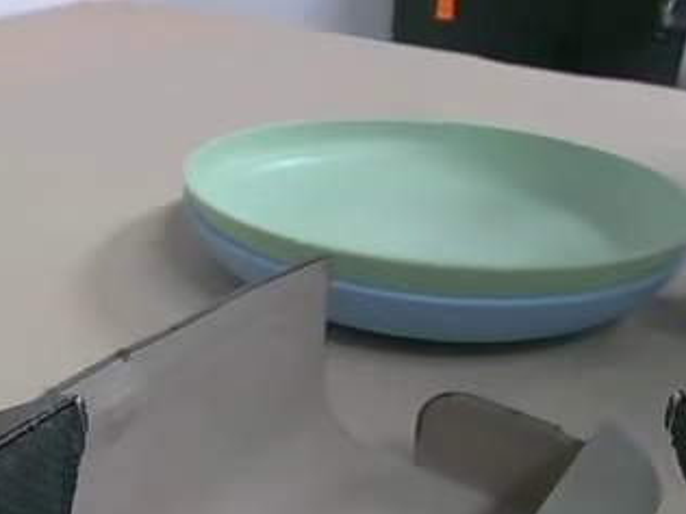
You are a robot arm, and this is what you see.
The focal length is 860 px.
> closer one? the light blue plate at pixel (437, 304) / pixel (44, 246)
The light blue plate at pixel (437, 304) is the nearer one.
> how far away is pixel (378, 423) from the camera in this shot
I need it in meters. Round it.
Roughly 0.24 meters from the viewpoint.
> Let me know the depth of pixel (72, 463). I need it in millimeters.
Estimated at 96 millimeters.
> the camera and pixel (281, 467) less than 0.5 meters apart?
Yes.
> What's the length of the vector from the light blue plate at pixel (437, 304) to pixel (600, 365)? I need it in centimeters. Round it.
Around 6 centimeters.
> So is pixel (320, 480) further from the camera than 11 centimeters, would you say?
Yes.
